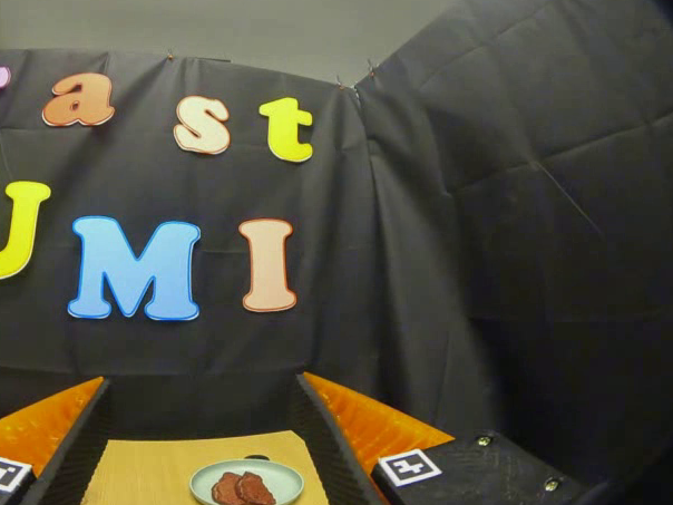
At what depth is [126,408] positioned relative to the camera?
0.792 m

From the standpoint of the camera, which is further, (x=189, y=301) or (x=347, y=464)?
(x=189, y=301)

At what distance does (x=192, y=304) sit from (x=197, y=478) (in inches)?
22.70

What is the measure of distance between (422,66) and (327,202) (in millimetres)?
642

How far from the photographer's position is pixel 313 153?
1.303m

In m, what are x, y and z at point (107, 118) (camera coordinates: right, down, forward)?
(-0.694, -0.492, 0.893)

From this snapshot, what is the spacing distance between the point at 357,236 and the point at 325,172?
29.5 centimetres

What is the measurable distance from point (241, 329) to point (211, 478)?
0.545 meters

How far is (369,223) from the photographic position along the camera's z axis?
1210mm

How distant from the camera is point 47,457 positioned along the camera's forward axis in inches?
2.46

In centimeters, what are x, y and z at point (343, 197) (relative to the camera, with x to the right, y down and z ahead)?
(3.0, -21.4, 126.2)

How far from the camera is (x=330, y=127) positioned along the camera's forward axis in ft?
4.451

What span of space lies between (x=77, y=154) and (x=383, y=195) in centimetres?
98.6

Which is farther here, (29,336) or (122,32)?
(122,32)

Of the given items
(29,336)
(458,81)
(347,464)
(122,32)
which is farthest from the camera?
(122,32)

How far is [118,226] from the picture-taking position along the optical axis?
0.871 metres

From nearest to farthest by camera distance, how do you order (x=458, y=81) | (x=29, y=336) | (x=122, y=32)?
(x=29, y=336)
(x=458, y=81)
(x=122, y=32)

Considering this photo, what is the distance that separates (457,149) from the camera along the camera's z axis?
94.0 centimetres

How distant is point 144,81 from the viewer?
995mm

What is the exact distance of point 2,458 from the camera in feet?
0.153

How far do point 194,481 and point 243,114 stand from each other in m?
1.277

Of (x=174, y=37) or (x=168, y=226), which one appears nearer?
(x=168, y=226)

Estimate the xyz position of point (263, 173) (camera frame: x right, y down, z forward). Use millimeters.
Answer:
(-241, -306, 1182)
